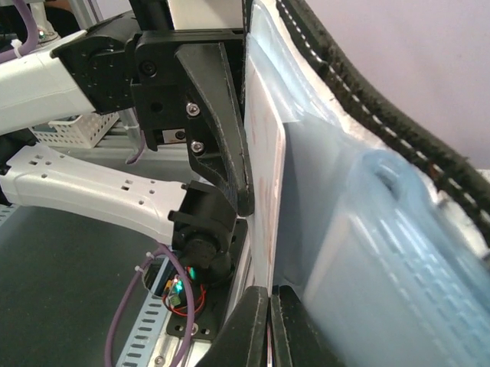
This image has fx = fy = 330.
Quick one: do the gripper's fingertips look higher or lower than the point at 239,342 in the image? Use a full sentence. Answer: The gripper's fingertips are higher in the image.
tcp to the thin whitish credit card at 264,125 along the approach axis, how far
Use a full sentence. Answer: The forward offset of the thin whitish credit card at 264,125 from the gripper's fingertips along the tool axis is 1.5 centimetres.
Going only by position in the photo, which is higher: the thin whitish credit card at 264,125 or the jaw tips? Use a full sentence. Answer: In the photo, the thin whitish credit card at 264,125 appears higher than the jaw tips.
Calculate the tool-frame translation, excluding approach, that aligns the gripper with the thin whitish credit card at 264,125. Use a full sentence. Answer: The sideways and vertical offset from the gripper's axis to the thin whitish credit card at 264,125 is 0.3 centimetres to the left and 4.8 centimetres up.
